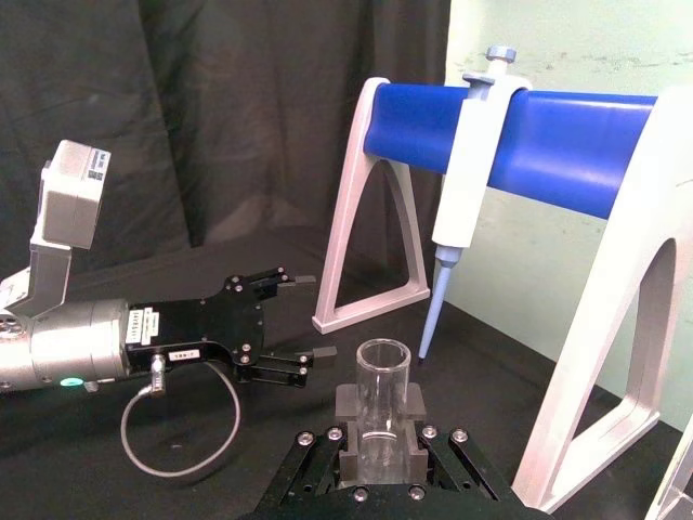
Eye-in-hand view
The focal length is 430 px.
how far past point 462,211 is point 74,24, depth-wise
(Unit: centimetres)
22.8 centimeters
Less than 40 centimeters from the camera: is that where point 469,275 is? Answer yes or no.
No
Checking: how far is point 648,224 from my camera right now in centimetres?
22.4 centimeters
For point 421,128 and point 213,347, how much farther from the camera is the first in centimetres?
6.3 centimeters
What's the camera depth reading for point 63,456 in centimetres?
34.9 centimeters
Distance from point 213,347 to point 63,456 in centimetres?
17.3 centimeters
